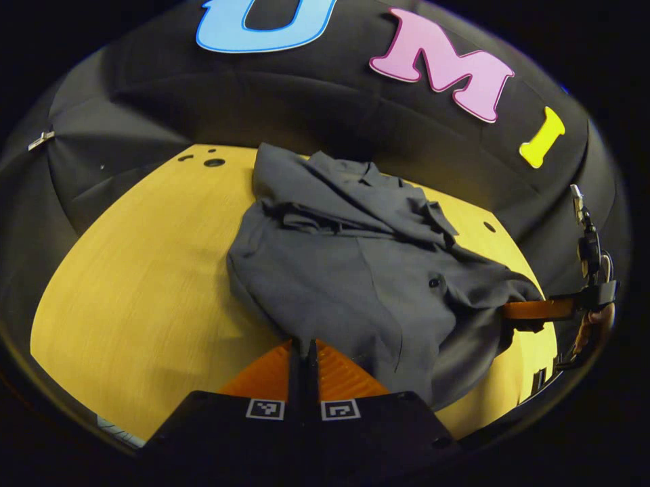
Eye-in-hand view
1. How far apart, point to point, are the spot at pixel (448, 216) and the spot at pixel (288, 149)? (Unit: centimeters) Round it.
~49 cm
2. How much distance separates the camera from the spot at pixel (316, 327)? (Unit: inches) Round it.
~8 in
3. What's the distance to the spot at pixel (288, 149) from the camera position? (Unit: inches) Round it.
~21 in
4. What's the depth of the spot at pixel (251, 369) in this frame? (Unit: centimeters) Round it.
~9 cm
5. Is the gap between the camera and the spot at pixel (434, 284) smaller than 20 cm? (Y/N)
N
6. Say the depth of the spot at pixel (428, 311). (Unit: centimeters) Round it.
~26 cm
